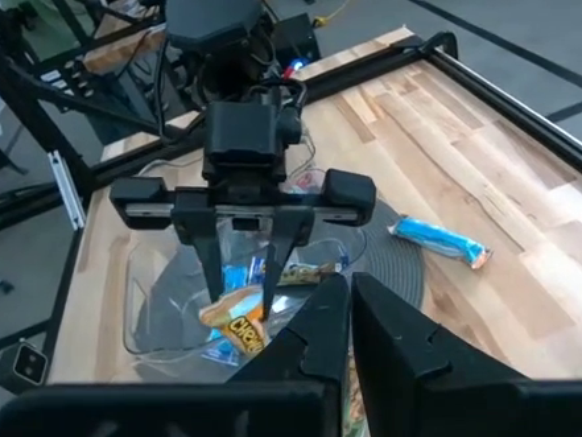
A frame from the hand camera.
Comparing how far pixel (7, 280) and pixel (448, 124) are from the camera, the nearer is pixel (448, 124).
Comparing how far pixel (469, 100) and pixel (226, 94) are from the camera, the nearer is pixel (226, 94).
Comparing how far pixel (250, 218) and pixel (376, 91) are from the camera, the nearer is pixel (250, 218).
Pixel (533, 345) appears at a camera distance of 38.8 centimetres.
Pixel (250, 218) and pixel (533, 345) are 29.1 centimetres apart.
